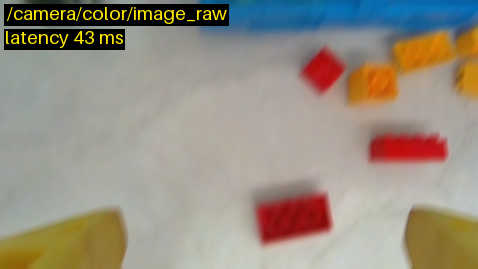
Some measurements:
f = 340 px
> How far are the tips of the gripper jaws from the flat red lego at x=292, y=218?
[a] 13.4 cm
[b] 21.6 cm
[b] 21.6 cm
